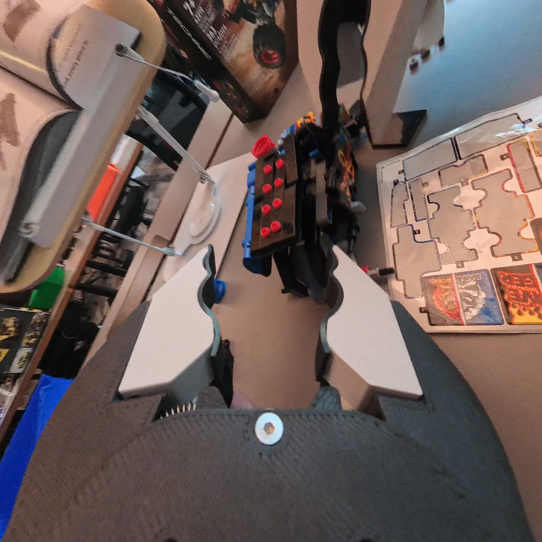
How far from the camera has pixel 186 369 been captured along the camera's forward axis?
6.5 cm

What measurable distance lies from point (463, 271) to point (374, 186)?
98 millimetres

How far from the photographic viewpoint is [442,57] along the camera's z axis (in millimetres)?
193

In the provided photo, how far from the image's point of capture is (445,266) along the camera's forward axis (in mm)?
144

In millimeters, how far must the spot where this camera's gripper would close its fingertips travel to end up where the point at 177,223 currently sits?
362

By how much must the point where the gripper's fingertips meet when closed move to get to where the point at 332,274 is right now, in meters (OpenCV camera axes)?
(0.028, 0.017, -0.047)

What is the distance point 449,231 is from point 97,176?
0.32 metres

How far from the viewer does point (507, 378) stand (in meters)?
0.11

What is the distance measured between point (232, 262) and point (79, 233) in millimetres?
2051

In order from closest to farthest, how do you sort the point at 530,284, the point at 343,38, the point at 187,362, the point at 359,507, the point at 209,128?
the point at 359,507, the point at 187,362, the point at 530,284, the point at 343,38, the point at 209,128

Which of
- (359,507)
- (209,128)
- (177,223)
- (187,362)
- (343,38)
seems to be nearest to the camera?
(359,507)

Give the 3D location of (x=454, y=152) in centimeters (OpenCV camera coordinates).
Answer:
(13.1, -8.4, 16.2)

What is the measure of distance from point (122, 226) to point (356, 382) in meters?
2.35

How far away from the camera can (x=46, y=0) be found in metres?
0.17

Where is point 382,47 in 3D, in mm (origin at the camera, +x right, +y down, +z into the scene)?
(57, -114, 116)

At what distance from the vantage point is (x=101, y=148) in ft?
0.75

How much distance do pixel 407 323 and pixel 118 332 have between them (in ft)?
0.33

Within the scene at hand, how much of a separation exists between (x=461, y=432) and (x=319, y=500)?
37 mm

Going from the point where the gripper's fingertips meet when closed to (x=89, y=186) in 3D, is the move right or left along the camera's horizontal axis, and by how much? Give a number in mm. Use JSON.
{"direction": "left", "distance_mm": 185}

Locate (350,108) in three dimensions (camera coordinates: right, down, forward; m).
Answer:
(0.084, -0.172, 0.242)

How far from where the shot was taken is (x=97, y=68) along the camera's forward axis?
22.9 cm

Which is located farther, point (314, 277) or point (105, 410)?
point (314, 277)

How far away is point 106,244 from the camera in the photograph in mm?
3471

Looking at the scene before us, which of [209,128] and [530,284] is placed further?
[209,128]

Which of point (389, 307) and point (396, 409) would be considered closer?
point (396, 409)

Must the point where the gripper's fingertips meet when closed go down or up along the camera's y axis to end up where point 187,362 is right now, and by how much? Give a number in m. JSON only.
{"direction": "down", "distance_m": 0.042}

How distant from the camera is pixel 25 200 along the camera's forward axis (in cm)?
20.5
